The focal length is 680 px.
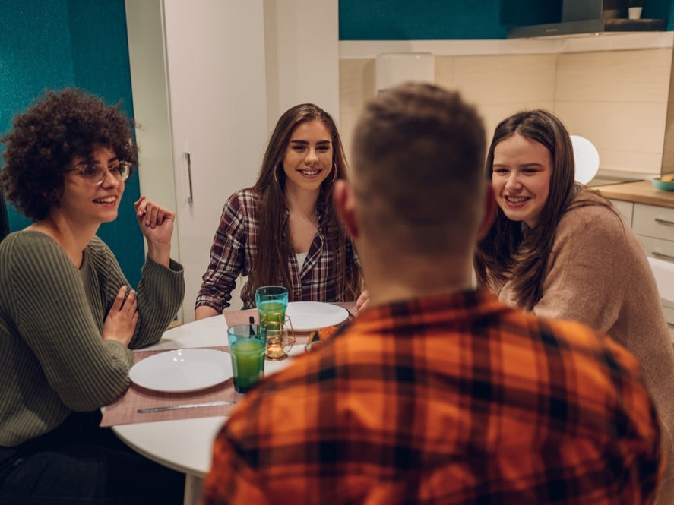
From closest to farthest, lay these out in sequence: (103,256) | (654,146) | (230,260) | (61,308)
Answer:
(61,308)
(103,256)
(230,260)
(654,146)

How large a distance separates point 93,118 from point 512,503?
134 centimetres

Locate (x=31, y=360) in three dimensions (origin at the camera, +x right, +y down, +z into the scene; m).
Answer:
(-0.67, 0.24, 1.49)

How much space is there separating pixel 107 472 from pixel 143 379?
0.23 meters

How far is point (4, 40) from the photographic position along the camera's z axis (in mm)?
3260

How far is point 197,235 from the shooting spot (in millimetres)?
3331

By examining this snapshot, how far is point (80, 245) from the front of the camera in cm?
166

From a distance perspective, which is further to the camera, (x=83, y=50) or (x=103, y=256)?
(x=83, y=50)

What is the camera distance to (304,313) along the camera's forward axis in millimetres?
1924

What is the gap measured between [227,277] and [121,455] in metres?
0.90

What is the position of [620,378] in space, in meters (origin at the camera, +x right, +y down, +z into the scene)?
(0.29, 0.13, 0.71)

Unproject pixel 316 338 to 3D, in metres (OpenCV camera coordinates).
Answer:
(-0.05, 0.21, 1.68)

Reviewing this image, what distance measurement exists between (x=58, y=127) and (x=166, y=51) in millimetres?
1639

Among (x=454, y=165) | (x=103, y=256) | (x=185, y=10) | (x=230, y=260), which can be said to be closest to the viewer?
(x=454, y=165)

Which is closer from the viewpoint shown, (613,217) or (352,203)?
(352,203)

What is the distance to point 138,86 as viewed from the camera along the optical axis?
3623 mm

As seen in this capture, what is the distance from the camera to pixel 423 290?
682mm

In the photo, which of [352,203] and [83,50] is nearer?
[352,203]

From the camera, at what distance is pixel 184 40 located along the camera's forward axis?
3.10 meters

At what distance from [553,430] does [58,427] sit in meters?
1.28

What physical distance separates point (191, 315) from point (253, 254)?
1336 mm

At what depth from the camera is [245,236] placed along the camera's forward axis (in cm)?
235

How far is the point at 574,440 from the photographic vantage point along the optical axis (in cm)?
68
